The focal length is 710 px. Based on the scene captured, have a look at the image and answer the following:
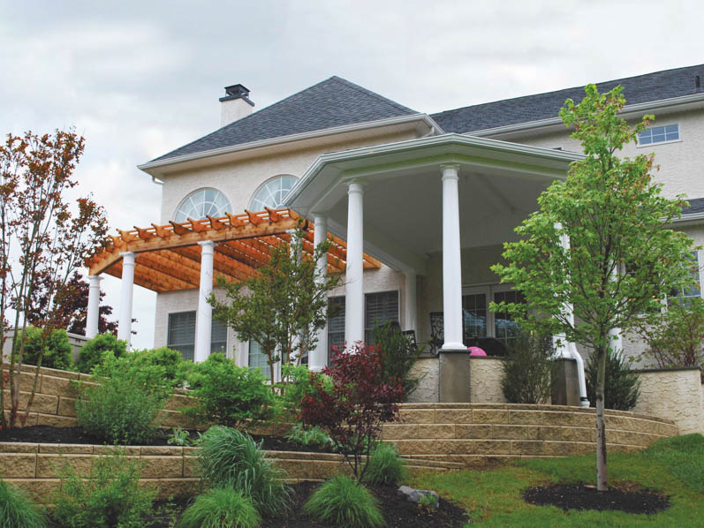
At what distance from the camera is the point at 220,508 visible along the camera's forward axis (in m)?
5.53

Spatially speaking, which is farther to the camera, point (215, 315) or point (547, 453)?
point (215, 315)

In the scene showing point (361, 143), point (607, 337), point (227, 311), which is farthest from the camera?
point (361, 143)

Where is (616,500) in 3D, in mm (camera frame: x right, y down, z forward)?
(2628, 2352, 7026)

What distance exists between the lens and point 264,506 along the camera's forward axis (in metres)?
6.15

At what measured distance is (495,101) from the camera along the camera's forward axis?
66.3ft

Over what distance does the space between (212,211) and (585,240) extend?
13258mm

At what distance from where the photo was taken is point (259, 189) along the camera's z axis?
18814mm

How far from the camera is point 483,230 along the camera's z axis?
51.5 ft

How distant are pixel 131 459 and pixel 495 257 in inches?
442

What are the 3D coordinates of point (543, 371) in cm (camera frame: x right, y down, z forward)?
(262, 147, 965)

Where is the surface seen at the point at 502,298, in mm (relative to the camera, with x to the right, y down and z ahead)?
(3394, 788, 15959)

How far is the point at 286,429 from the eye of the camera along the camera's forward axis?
29.1 ft

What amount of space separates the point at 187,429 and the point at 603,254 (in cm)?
515

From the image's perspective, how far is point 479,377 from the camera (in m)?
9.92

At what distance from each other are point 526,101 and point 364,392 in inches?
578

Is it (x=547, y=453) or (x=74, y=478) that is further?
(x=547, y=453)

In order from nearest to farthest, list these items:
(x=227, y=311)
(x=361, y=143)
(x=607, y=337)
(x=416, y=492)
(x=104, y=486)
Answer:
1. (x=104, y=486)
2. (x=416, y=492)
3. (x=607, y=337)
4. (x=227, y=311)
5. (x=361, y=143)

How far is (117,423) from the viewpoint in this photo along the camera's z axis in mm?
6779

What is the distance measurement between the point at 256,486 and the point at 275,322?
491cm

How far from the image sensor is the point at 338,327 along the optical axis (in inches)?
716

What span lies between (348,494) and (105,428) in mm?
2439
